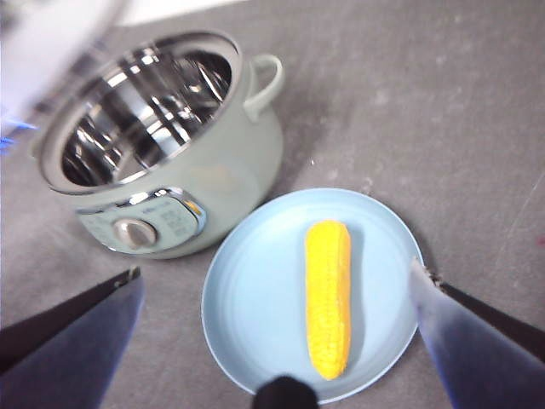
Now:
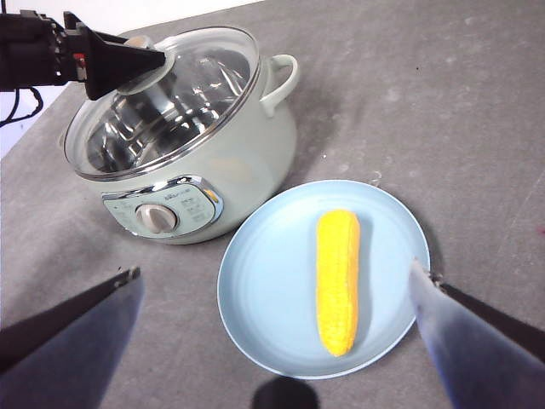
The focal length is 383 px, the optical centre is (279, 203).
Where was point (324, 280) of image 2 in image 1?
[314, 298]
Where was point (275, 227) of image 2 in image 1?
[262, 239]
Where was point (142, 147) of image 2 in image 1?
[120, 156]
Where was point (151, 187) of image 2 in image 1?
[129, 200]
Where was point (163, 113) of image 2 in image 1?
[141, 119]
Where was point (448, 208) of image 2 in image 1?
[442, 217]
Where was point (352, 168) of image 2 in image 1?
[342, 175]
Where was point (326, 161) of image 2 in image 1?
[314, 168]
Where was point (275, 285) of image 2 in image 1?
[263, 302]
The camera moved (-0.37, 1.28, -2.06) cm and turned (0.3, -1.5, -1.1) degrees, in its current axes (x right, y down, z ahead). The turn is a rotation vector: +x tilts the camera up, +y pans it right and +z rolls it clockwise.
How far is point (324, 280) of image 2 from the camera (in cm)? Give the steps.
In image 1: (314, 298)
Lens distortion: small
Corrected for the turn = (314, 298) rotated by (-0.3, 1.5, 1.1) degrees = (322, 301)
Shift in y = 301 - 280 = 21 px
Pixels from centre = 301 - 203 = 98 px
Depth = (focal length × move down - pixels from centre × move ahead) / shift = (383 × 1.28 - 98 × (-2.06)) / 21 = (490.24 - (-201.88)) / 21 = 692.12 / 21 = 33.0 cm
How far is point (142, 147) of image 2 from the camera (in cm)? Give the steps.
In image 1: (120, 156)
Lens distortion: small
Corrected for the turn = (120, 156) rotated by (-0.3, 1.5, 1.1) degrees = (133, 156)
Shift in x = 133 - 142 = -9 px, too small to triangulate
Depth ≈ 50.8 cm
